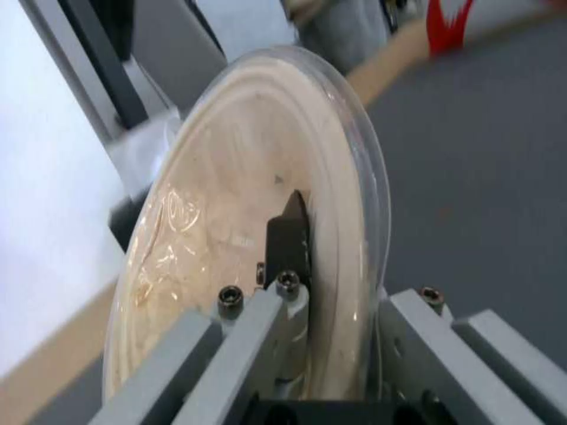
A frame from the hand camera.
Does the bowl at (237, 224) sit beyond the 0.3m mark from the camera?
no

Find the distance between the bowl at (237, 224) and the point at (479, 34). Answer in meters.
about 0.516m

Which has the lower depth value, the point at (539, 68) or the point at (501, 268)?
the point at (501, 268)

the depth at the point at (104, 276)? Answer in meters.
about 0.595m

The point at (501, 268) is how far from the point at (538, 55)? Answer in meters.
about 0.291m

